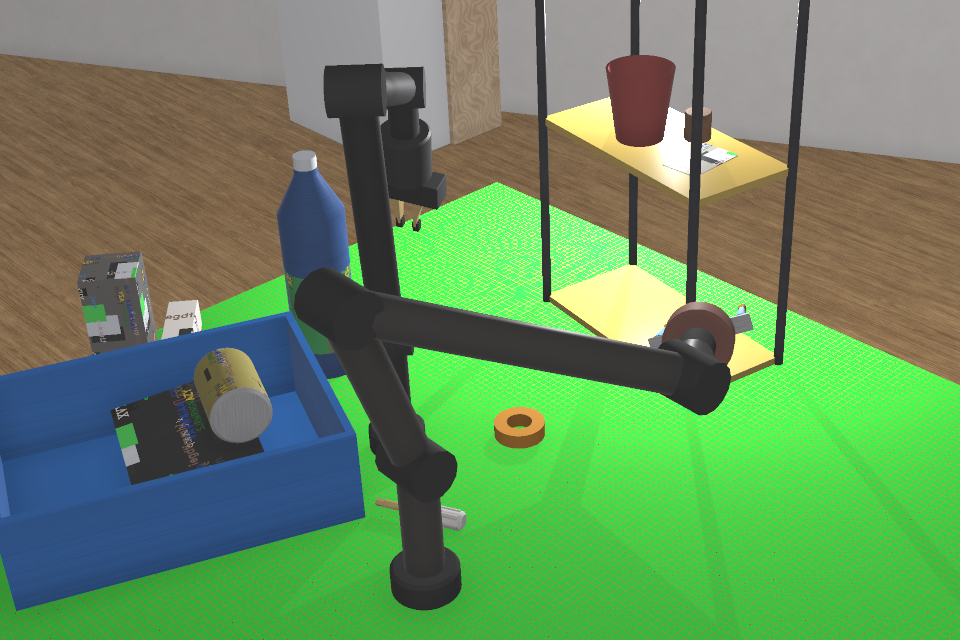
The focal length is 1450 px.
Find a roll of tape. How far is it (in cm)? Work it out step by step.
Location: (519, 435)
Endpoints: (494, 428), (544, 428)
Apparent size = 544 − 494 = 50 px
True size ≈ 6.2 cm
Distance = focal length × true size ÷ apparent size = 1450 × 6.2 ÷ 50 = 179.8 cm
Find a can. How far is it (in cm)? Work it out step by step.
Location: (232, 395)
Endpoints: (203, 407), (261, 383)
Apparent size = √((261 − 203)² + (407 − 383)²) = 63 px
True size ≈ 7.2 cm
Distance = focal length × true size ÷ apparent size = 1450 × 7.2 ÷ 63 = 165.7 cm
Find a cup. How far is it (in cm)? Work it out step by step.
Location: (640, 98)
Endpoints: (641, 55), (641, 146)
Apparent size = 146 − 55 = 91 px
True size ≈ 12.3 cm
Distance = focal length × true size ÷ apparent size = 1450 × 12.3 ÷ 91 = 196.0 cm
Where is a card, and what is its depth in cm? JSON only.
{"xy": [708, 159], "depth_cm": 181.9}
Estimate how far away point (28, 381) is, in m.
1.781
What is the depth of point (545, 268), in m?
2.073
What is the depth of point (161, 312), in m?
3.821
